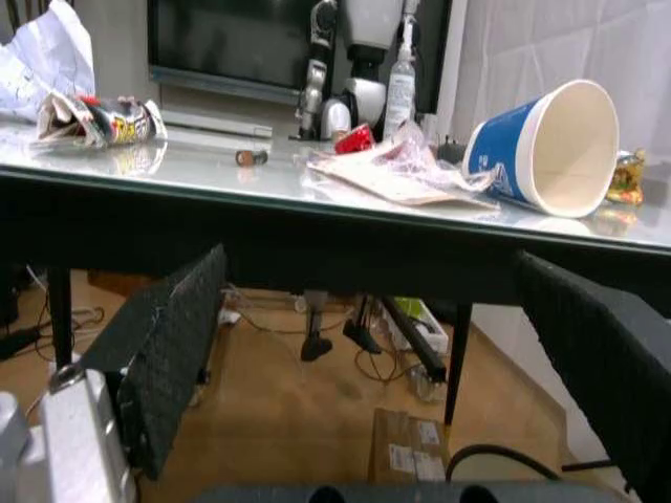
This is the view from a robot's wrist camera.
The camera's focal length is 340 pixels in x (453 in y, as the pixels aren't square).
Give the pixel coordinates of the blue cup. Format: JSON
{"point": [546, 146]}
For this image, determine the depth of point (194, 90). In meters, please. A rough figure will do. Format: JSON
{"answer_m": 2.34}
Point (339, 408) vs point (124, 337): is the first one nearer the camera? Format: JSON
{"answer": false}
